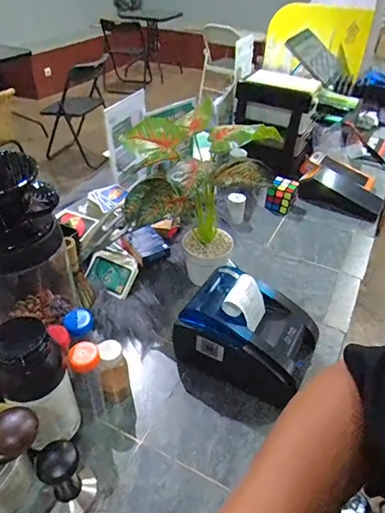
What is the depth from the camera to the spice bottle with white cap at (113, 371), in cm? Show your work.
Opposite edges: (109, 339), (117, 403)
True span parallel to the image plane ≈ 8.3 cm
Apparent span = √((117 - 109)² + (403 - 339)²) = 64 px
Focal length ≈ 400 px
Distance = focal length × true span / apparent span = 400 × 8.3 / 64 = 51.9 cm
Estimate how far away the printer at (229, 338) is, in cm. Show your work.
Opposite edges: (187, 303), (310, 365)
True span parallel to the image plane ≈ 19.1 cm
Apparent span = √((310 - 187)² + (365 - 303)²) = 138 px
Distance = focal length × true span / apparent span = 400 × 19.1 / 138 = 55.4 cm
